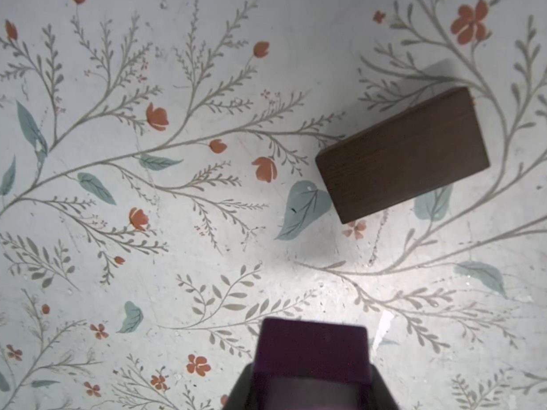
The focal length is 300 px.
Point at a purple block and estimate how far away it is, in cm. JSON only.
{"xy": [310, 364], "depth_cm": 7.5}
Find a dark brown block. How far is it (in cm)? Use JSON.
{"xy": [422, 148], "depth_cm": 11.1}
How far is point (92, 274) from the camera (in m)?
0.176
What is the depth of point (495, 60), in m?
0.110
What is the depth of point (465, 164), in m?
0.110
